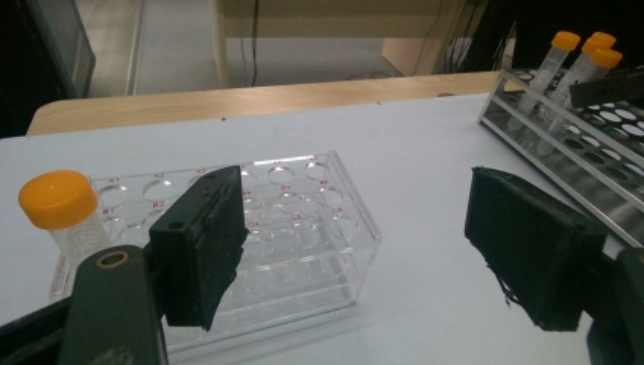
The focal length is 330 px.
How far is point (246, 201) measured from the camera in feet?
0.63

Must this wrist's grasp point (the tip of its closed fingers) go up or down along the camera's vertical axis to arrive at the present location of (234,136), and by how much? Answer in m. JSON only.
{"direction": "up", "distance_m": 0.051}

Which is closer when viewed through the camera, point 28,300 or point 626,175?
point 28,300

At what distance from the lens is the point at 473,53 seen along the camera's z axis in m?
1.45

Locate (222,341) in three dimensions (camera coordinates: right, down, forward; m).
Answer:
(-0.060, 0.096, 0.199)

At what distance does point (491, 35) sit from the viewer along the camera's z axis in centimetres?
137.0

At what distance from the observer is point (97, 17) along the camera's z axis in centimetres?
232.0

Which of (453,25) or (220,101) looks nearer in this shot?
(220,101)

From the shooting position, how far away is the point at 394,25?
5.207 feet

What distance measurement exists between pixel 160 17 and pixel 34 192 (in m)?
2.88

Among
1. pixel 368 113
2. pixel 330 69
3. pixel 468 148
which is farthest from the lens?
pixel 330 69

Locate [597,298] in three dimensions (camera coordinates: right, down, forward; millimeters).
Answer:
(56, 23, 66)

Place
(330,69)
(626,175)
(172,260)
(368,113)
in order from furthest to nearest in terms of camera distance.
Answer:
(330,69) > (368,113) > (626,175) > (172,260)

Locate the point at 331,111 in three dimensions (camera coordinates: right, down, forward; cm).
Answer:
(1.3, -8.7, 40.7)

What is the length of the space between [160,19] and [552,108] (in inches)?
110.07

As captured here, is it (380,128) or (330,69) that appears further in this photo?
(330,69)

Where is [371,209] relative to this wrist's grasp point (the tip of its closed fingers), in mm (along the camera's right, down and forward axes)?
(35, 22, 184)

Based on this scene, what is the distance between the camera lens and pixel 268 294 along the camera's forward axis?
19.9cm

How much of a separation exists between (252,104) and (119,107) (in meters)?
0.16

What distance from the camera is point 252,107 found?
0.43m

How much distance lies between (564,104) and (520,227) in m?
0.34

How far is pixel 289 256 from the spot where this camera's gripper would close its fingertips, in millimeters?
73

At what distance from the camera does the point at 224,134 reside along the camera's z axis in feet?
1.15

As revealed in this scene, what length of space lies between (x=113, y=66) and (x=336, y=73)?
1289 mm

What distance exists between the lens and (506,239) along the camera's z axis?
0.277ft

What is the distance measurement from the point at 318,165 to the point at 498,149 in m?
0.27

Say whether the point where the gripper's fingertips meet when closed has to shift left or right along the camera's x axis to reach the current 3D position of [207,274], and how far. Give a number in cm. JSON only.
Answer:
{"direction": "left", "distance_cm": 3.5}
